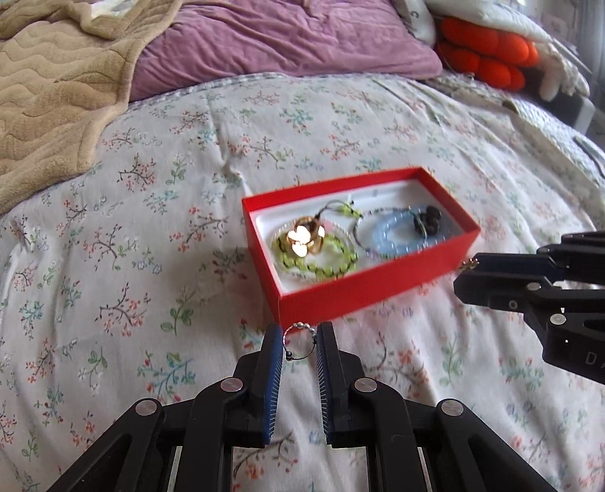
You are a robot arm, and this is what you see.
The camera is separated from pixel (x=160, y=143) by 12.5 in.
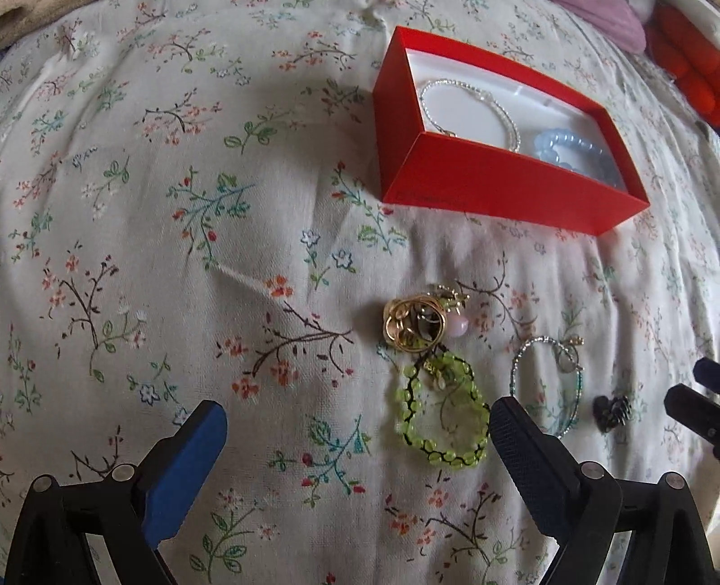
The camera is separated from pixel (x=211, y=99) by 6.4 in.
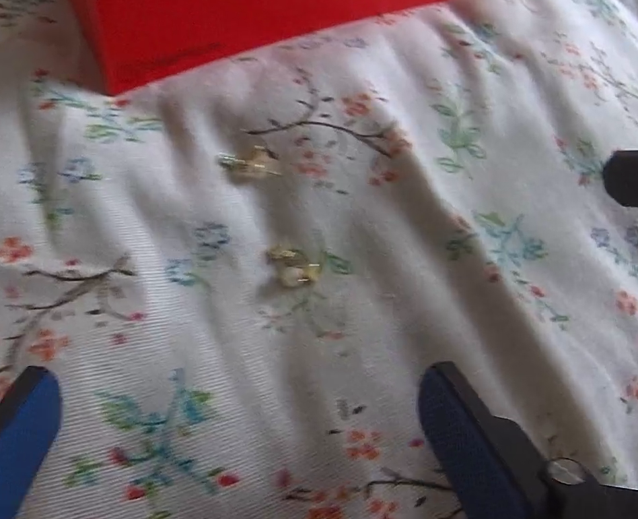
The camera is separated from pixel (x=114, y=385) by 4.8 in.
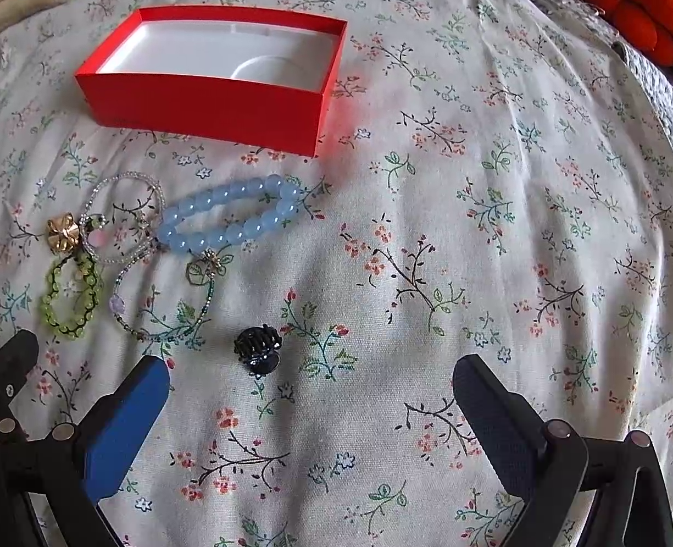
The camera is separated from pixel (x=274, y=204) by 7.8 in.
